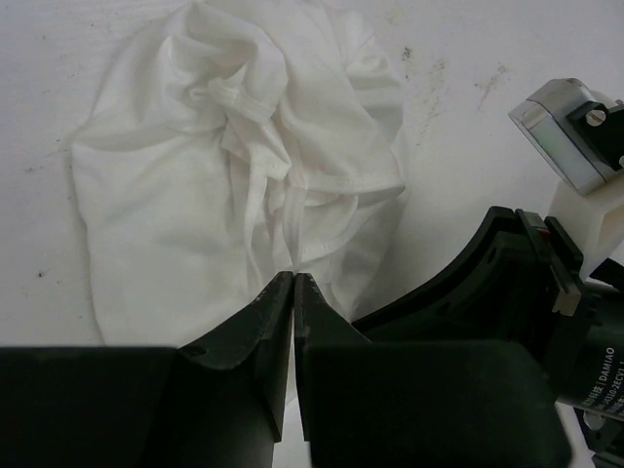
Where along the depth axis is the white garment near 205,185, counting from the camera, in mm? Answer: It's about 203 mm away.
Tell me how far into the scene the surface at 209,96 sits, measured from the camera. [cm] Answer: 20.1 cm or so.
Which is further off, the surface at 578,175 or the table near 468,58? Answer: Probably the table near 468,58.
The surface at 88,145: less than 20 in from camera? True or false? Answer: true
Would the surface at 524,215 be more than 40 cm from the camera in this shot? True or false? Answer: false
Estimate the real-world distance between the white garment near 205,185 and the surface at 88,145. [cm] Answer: Around 5.8 cm, point to point.
